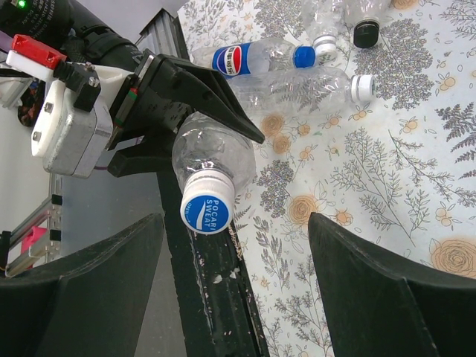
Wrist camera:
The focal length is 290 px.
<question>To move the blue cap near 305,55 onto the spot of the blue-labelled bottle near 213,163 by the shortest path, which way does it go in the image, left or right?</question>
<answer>left</answer>
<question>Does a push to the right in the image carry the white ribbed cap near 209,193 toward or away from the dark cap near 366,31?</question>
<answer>toward</answer>
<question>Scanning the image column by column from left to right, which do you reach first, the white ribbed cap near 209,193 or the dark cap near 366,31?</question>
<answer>the white ribbed cap</answer>
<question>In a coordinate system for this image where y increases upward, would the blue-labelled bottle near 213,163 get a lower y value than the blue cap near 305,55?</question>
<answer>yes</answer>
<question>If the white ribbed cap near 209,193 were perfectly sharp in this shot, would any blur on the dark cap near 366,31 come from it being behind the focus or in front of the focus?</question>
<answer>behind the focus</answer>
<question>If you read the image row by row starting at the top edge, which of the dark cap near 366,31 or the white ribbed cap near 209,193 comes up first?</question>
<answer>the dark cap</answer>
